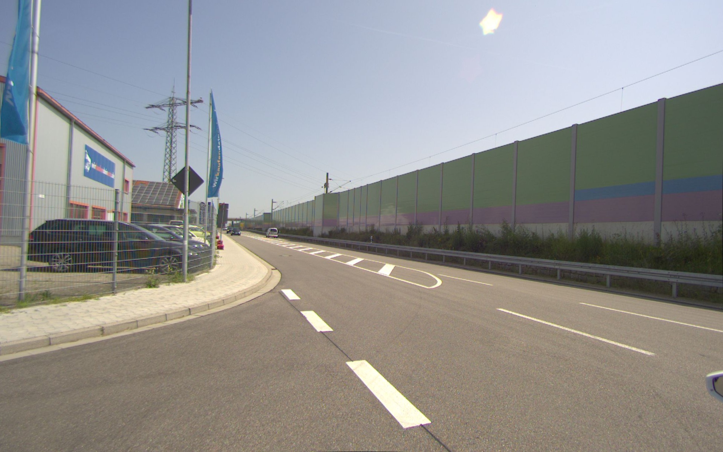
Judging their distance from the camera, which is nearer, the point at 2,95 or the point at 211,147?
the point at 2,95

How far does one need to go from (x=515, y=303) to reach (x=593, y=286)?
20.2 ft

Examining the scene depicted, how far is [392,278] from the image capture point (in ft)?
39.1

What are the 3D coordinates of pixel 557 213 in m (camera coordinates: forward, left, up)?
(18.44, -9.63, 0.75)

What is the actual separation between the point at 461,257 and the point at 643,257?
8.24 m

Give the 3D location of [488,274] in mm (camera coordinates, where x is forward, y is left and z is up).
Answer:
(14457, -4829, -1723)

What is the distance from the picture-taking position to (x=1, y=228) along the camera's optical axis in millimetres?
17695

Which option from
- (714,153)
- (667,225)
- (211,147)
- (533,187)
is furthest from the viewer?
(533,187)

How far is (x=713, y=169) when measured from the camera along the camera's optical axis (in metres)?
12.8

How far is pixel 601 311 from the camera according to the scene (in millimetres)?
7535

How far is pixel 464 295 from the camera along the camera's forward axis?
8972mm

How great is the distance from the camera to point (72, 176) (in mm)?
23328

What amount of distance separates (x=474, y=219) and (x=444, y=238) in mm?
2519

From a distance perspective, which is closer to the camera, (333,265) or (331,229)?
(333,265)

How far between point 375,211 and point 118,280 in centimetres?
3125

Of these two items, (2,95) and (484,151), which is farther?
(484,151)

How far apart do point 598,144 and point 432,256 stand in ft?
36.3

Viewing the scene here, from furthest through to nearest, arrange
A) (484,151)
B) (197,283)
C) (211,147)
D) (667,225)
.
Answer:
1. (484,151)
2. (211,147)
3. (667,225)
4. (197,283)

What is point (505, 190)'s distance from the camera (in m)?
21.7

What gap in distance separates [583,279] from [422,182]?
1778 centimetres

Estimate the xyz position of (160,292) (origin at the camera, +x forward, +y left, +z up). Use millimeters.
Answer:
(7831, 4307, -1283)

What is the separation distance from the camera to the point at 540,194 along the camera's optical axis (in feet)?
63.7

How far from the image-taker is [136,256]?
830 centimetres
